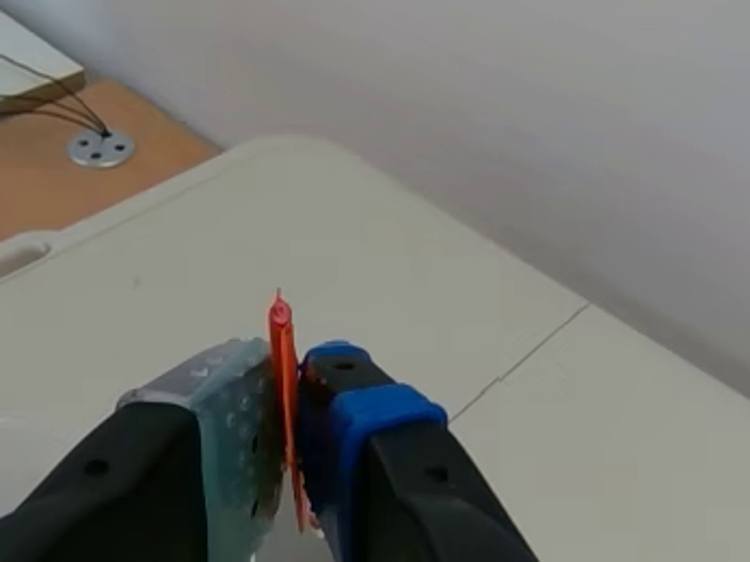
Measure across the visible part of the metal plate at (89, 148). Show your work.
True size ≈ 7.4 cm
Edge pixels: (68, 149), (135, 149)
Size in pixels = 135 - 68 = 67 px
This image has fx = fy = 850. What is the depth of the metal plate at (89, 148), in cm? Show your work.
Depth = focal length · true size / size in pixels = 850 · 7.4 / 67 = 93.9 cm
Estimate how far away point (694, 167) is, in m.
0.597
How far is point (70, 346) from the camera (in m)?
0.476
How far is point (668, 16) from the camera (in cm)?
55.6
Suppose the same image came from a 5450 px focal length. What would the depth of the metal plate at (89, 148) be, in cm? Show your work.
Depth = focal length · true size / size in pixels = 5450 · 7.4 / 67 = 601.9 cm
